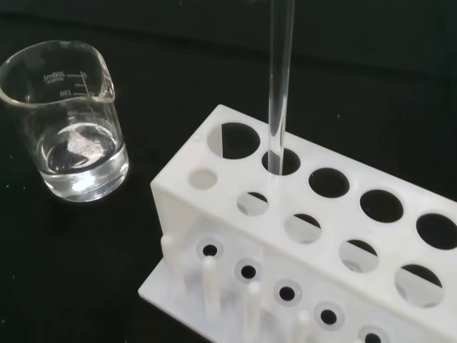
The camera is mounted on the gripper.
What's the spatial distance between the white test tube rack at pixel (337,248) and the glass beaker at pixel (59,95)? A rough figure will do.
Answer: Around 232 mm.
